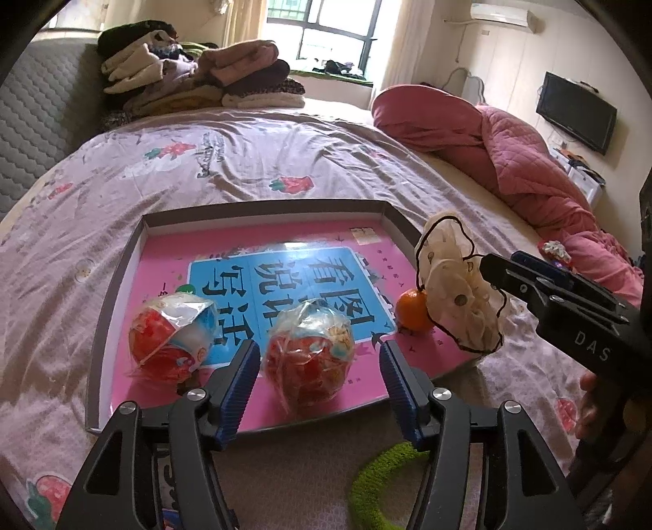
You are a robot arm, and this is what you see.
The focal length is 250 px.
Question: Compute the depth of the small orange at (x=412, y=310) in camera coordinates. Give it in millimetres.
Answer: 185 millimetres

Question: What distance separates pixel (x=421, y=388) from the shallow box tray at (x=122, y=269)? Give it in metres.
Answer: 0.236 metres

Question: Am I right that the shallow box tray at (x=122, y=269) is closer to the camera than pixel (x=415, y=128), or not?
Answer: Yes

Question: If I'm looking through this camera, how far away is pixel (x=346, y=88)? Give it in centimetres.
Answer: 221.1 centimetres

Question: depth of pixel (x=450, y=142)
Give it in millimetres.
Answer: 634 millimetres

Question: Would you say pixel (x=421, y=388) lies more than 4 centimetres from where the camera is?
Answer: Yes

